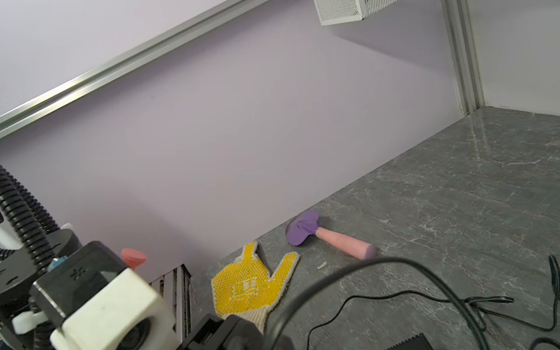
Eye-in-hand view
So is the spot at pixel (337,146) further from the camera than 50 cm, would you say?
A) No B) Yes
B

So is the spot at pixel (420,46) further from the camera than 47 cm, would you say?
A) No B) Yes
B

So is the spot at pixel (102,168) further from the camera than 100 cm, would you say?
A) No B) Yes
A

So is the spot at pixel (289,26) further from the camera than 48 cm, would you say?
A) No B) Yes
B

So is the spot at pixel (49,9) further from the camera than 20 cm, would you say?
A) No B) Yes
B

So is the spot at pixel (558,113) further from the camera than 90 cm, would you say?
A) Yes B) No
B

